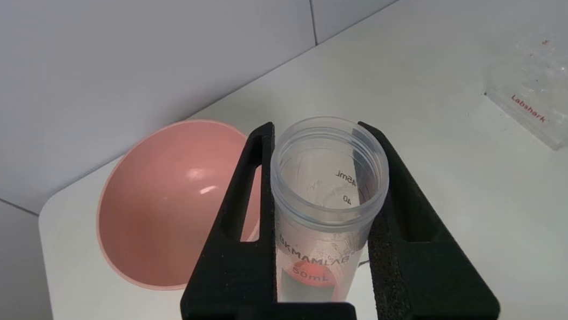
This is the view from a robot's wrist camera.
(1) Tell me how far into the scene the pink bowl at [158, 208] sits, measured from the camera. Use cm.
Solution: It's about 34.7 centimetres away.
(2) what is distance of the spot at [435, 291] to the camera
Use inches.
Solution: It's 2.7 inches away.
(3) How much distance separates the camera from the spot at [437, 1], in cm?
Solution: 43.9 centimetres from the camera.
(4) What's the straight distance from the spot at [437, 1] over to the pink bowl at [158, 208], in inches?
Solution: roughly 16.5 inches
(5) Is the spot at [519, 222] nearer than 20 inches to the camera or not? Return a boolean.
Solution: True
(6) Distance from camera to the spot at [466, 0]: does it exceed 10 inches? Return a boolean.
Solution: True
